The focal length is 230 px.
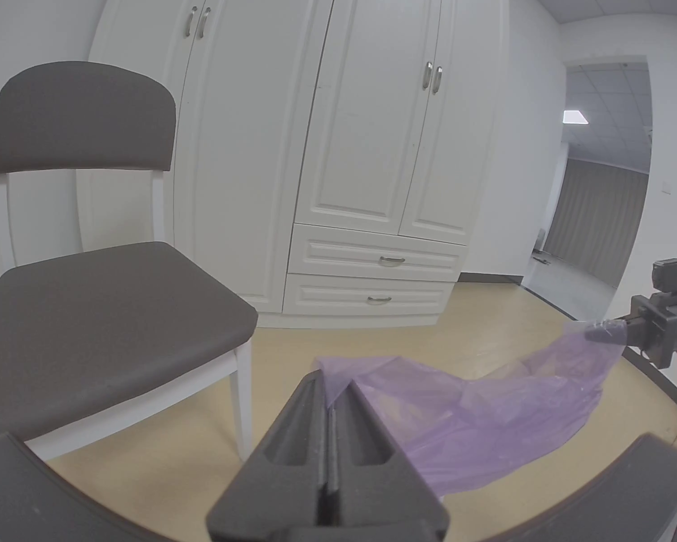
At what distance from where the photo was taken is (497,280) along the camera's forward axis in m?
2.021

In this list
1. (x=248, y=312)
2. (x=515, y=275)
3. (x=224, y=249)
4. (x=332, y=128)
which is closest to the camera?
(x=248, y=312)

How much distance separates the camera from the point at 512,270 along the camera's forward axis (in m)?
2.036

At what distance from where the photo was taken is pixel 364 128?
0.674 metres

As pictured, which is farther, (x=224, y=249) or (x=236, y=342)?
(x=224, y=249)

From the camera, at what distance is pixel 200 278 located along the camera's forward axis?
13.12 inches

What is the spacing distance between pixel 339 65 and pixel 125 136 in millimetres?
626

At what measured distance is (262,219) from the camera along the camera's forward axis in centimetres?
72.0

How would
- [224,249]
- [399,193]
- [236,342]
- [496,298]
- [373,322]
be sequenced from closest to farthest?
[236,342] → [224,249] → [399,193] → [373,322] → [496,298]

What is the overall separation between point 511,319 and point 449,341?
0.725m

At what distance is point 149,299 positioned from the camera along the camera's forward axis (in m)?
0.250

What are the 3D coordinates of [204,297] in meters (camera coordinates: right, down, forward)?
(-0.184, 0.038, 0.291)

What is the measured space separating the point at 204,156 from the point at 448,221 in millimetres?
936

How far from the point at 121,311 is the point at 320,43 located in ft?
2.723

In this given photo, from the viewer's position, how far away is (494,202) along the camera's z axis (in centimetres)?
161.9

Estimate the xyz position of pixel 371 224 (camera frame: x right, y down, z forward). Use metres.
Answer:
(0.119, -0.167, 0.827)

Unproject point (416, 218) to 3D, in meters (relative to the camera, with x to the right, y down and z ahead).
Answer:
(0.302, -0.200, 0.868)

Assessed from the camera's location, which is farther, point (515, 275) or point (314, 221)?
point (515, 275)

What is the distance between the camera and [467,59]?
2.057 ft

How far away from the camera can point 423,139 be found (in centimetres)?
73.9

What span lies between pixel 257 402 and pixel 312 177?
27.67 inches

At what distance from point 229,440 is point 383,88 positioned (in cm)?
111.5

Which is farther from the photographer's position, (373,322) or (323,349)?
(373,322)
